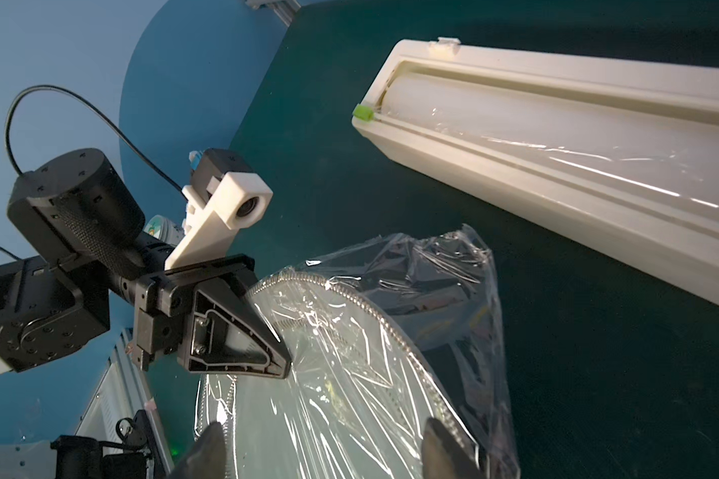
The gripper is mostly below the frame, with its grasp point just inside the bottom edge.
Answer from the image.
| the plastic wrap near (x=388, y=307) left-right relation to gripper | right |
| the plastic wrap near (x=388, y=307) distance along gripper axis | 7.6 cm |
